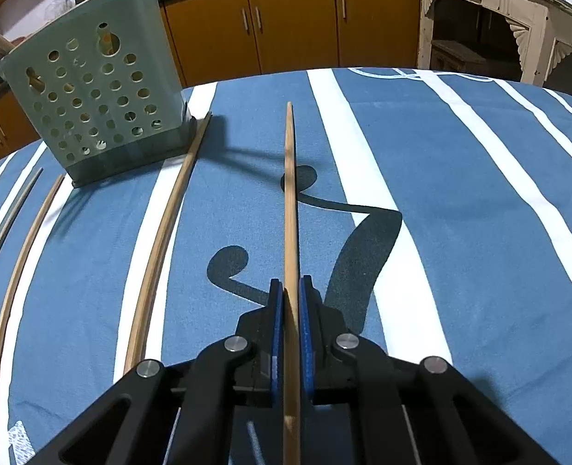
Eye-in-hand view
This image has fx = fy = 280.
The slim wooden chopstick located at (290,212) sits 162 millimetres from the camera.
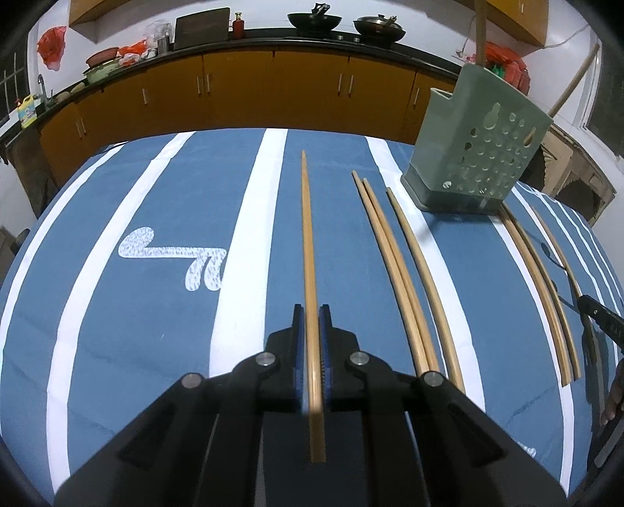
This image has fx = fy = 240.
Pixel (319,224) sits 181 millimetres from the camera.
